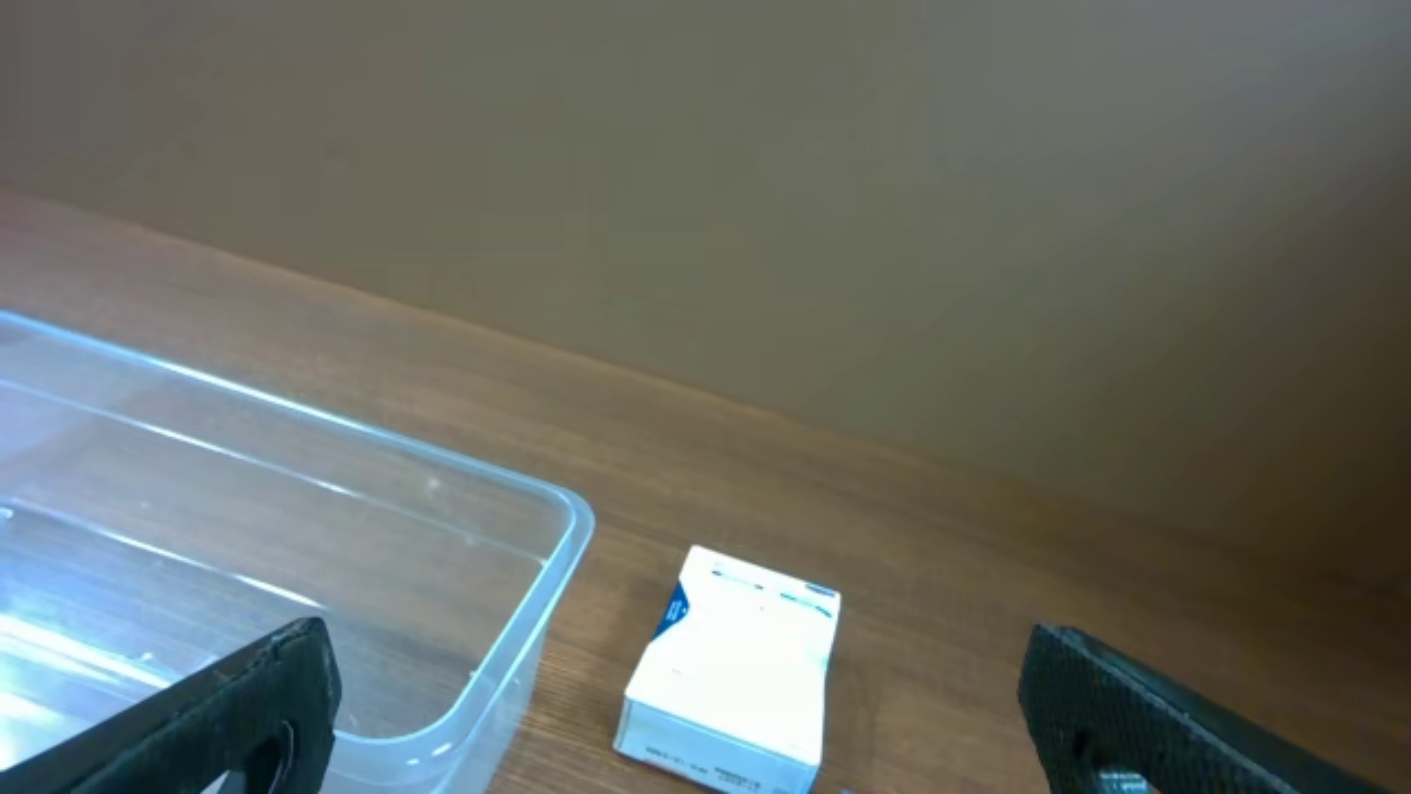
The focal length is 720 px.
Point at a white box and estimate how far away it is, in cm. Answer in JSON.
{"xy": [722, 713], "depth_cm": 27.7}
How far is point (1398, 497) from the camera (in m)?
0.560
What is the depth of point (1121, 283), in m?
0.536
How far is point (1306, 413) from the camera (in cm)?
54.7
